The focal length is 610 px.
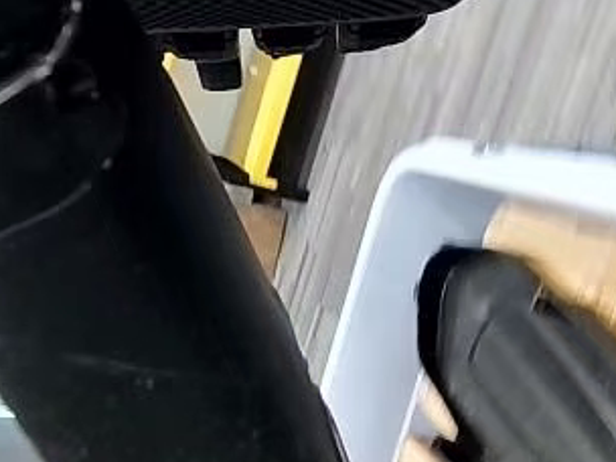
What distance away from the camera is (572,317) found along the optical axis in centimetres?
42.5

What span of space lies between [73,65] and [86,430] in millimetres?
37

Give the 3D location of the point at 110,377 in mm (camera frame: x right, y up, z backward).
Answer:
(-20, -15, -60)

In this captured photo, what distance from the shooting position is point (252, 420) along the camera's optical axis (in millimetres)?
67

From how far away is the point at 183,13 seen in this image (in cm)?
7.4

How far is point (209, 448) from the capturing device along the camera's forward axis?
6.6 cm

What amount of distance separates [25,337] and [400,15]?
0.207ft

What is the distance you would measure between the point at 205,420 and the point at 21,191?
0.031 m

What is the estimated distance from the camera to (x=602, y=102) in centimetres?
94.7

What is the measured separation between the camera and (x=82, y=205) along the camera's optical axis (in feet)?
0.174

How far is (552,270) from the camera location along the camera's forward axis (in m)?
0.461

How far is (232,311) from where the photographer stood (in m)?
0.064

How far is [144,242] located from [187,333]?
0.011 m

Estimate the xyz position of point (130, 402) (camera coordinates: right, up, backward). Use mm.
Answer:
(-18, -17, -62)

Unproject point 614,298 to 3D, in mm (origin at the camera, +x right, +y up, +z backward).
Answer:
(186, -40, -414)

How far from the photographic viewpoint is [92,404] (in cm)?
6.1
